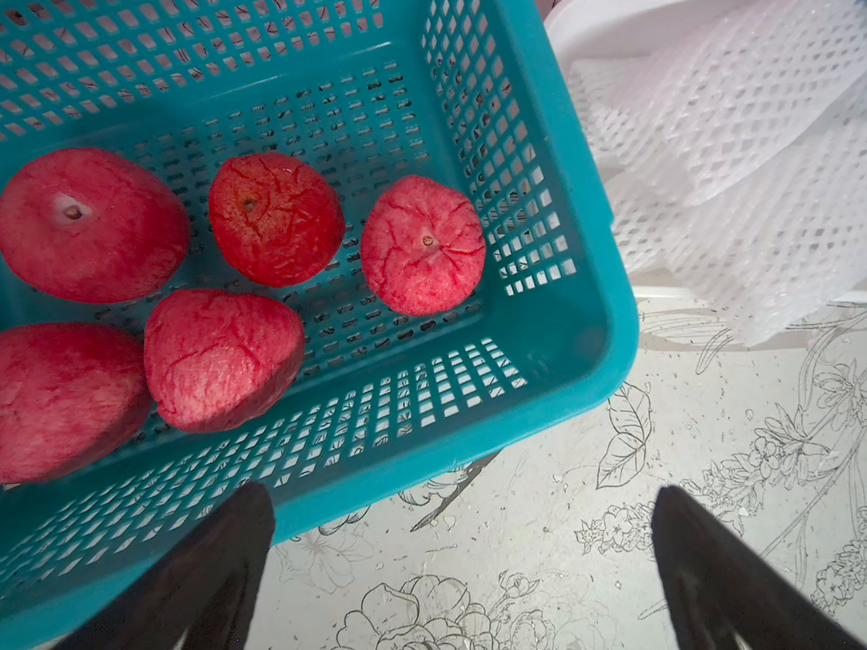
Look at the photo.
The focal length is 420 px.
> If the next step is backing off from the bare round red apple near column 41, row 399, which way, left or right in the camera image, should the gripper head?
Right
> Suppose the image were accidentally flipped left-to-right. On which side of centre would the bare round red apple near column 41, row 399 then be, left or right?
Right
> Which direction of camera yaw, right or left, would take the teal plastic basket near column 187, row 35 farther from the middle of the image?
Right
